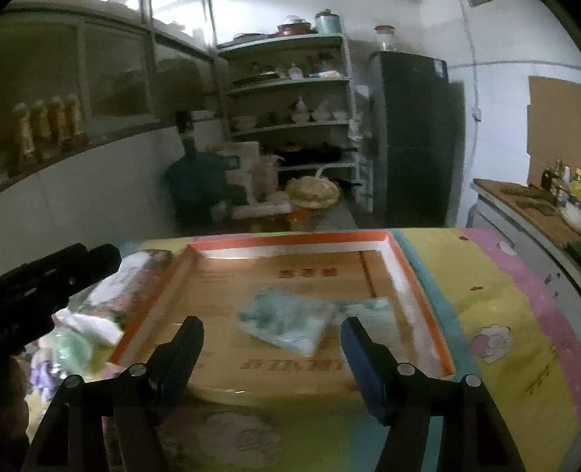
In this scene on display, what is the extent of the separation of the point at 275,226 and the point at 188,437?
928 mm

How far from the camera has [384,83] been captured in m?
1.38

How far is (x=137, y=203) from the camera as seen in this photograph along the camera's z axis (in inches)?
30.59

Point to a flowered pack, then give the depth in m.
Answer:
(128, 282), 0.240 m

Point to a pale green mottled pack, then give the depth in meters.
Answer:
(287, 322), 0.208 meters

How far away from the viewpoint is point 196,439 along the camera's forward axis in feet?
0.43

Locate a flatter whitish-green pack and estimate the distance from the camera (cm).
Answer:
[371, 314], 20.1 cm

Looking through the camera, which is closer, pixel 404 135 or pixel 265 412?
pixel 265 412

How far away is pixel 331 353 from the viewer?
202mm

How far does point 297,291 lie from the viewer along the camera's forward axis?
0.28m

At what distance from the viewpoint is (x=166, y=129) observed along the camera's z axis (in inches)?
38.27

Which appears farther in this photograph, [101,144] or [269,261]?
[101,144]

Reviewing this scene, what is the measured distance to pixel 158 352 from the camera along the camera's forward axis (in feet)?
0.25

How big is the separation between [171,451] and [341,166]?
2.09 m

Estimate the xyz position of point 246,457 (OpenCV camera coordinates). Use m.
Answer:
(-0.029, 0.160, 0.122)

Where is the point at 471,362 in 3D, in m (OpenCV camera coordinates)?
(0.175, 0.113, 0.162)

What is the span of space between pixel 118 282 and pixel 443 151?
213.0cm

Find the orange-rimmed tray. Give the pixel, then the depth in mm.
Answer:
(379,236), 334 mm

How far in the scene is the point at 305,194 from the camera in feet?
4.04

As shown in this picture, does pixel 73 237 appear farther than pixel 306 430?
Yes
